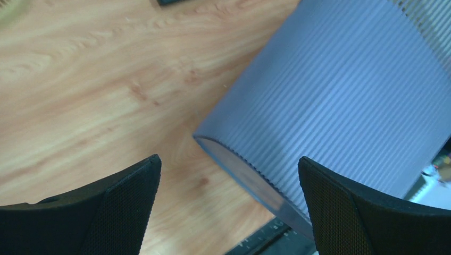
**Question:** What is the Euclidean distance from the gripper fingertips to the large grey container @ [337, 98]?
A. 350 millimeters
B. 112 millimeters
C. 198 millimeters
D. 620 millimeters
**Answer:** B

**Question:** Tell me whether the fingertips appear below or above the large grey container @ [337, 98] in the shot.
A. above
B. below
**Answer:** B

